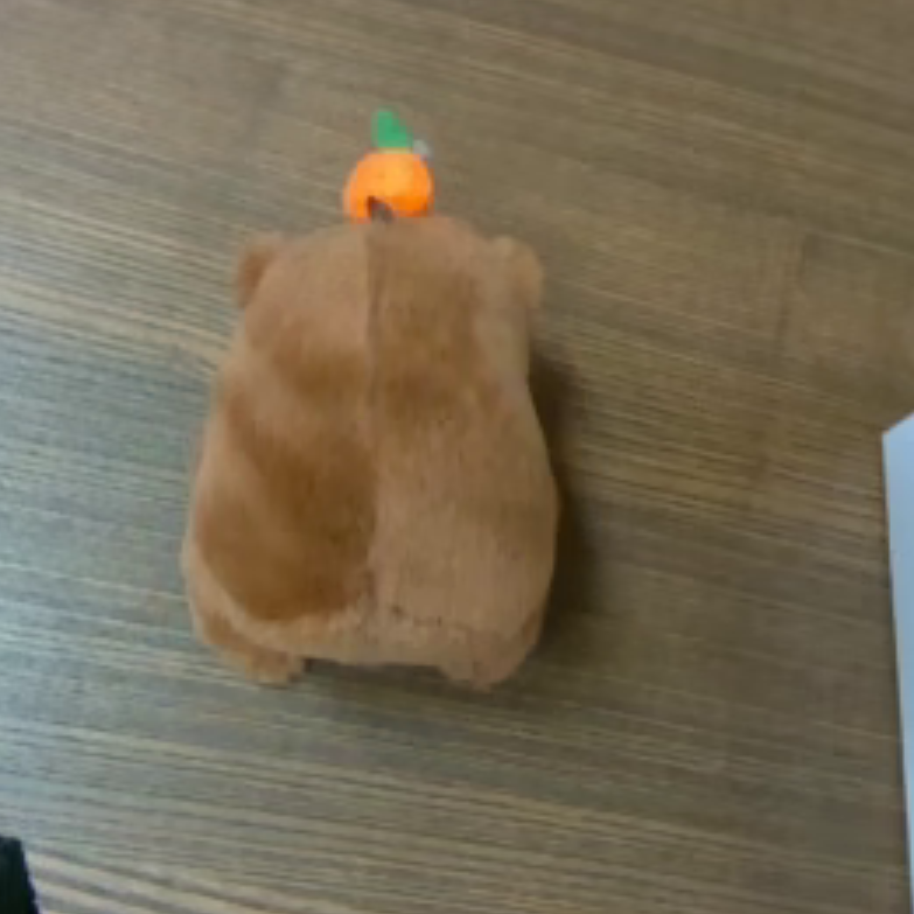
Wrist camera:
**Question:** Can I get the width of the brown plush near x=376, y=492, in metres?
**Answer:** 0.068 metres

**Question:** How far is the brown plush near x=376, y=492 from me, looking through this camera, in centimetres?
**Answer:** 21.6 centimetres

